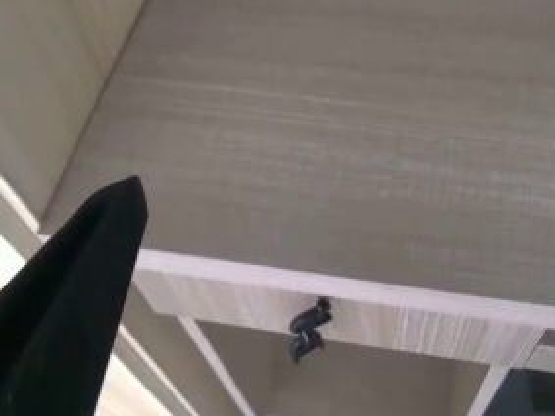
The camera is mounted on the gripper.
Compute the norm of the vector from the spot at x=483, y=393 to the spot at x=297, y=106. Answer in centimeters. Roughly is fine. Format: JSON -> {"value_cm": 32}
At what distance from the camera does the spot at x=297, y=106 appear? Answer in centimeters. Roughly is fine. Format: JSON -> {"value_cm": 41}
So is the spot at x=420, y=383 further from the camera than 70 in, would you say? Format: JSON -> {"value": false}
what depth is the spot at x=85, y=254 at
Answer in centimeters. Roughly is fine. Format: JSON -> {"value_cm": 10}
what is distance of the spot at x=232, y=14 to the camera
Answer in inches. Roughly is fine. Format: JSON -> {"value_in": 18}
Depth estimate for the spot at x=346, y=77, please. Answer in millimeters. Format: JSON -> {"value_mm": 420}
